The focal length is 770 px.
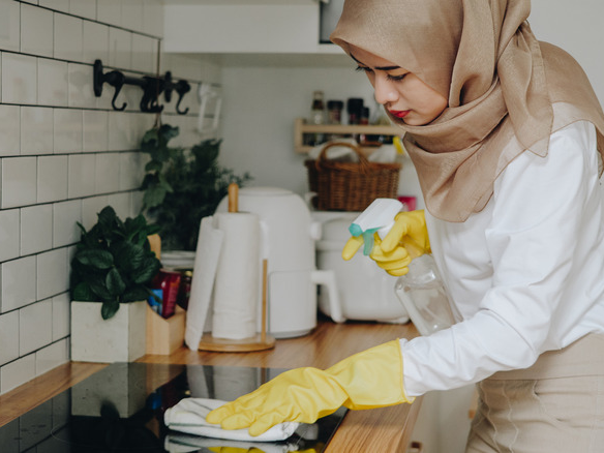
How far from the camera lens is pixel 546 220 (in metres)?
0.88

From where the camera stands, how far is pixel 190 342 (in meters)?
1.55

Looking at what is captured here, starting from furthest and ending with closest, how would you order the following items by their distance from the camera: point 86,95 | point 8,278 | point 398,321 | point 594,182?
1. point 398,321
2. point 86,95
3. point 8,278
4. point 594,182

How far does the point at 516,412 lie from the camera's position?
3.58 feet

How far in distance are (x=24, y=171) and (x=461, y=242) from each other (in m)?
0.71

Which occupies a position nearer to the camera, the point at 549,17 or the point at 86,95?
the point at 86,95

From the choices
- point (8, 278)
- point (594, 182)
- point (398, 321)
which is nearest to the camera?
point (594, 182)

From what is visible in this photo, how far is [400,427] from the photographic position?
44.3 inches

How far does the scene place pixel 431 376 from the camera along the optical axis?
3.07 feet

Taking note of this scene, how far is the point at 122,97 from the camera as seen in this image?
163 centimetres

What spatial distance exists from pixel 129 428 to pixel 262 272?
1.81 ft

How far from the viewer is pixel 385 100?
999 millimetres

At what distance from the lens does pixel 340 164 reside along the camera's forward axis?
1952 mm

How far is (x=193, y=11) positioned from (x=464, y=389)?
3.67 feet

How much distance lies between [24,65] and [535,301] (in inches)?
34.7

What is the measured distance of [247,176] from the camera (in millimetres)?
2042

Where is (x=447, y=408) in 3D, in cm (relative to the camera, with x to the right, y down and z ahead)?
(35, 44, 186)

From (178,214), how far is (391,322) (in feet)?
1.84

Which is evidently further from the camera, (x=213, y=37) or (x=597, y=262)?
(x=213, y=37)

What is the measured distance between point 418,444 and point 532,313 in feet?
1.83

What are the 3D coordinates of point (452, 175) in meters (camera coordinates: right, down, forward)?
(0.20, -0.07, 1.02)

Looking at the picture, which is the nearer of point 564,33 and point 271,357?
point 271,357

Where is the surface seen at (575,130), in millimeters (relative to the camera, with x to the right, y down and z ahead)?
(332, -116, 924)
